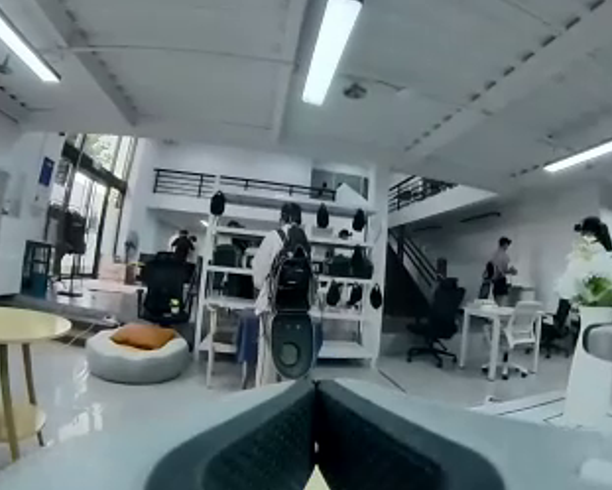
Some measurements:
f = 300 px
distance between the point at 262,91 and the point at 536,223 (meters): 5.00
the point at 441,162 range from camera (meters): 3.93
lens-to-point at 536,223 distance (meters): 4.48
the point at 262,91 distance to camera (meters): 2.85
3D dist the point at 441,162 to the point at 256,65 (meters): 2.87
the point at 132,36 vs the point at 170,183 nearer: point at 132,36
